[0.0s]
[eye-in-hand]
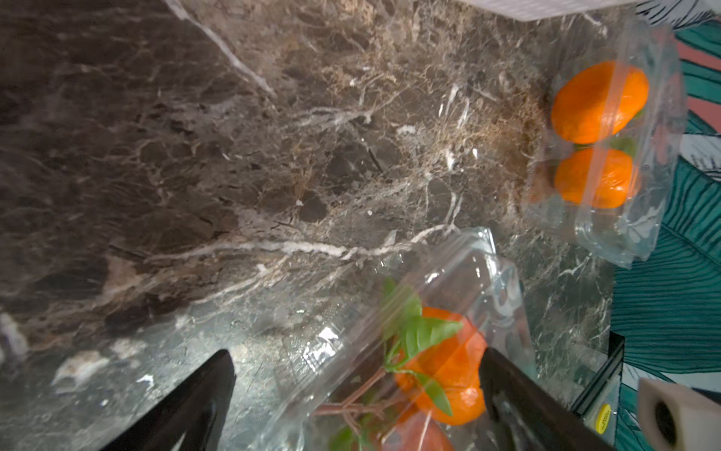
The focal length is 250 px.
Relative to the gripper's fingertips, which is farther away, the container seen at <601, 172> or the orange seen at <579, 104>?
orange
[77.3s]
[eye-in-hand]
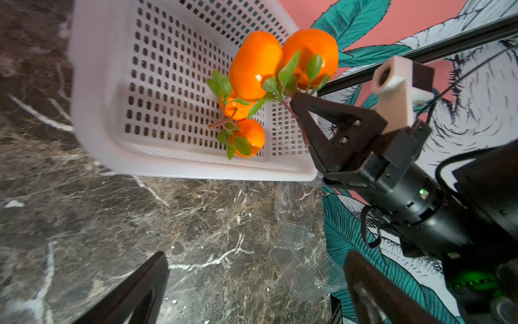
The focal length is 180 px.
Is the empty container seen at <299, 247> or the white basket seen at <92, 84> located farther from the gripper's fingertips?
empty container
